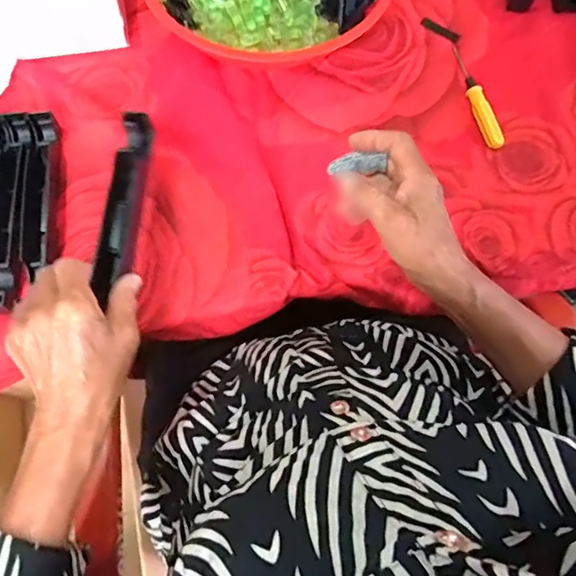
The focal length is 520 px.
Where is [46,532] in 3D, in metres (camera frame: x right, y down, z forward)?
(-0.146, 0.145, 0.321)

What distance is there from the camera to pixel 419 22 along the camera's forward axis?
575 mm

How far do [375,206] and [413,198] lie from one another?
3.1cm

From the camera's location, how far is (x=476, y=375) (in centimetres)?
46.5

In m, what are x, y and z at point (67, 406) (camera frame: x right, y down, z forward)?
(-0.141, 0.074, 0.334)

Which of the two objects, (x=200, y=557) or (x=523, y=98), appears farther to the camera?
(x=523, y=98)

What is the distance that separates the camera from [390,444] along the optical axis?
0.30m

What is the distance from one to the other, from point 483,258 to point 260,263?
20.8cm

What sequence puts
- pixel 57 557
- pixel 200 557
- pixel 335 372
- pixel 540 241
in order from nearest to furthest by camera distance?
pixel 200 557 < pixel 57 557 < pixel 335 372 < pixel 540 241

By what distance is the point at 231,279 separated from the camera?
0.47 metres

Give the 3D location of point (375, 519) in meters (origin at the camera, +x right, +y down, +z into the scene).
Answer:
(0.039, 0.105, 0.256)

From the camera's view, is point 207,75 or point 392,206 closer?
point 392,206

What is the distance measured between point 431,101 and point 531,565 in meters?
0.44

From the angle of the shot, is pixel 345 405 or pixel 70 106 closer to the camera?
pixel 345 405

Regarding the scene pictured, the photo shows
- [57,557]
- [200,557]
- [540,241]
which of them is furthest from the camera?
[540,241]

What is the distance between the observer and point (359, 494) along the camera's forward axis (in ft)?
0.90

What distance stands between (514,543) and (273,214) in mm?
326

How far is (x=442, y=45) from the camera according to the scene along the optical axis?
56.3 centimetres

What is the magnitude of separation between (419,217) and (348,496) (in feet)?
0.64

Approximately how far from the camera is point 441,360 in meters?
0.46

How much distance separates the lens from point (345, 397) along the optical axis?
14.60 inches

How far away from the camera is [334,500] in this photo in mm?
271

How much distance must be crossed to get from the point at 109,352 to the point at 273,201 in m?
0.22
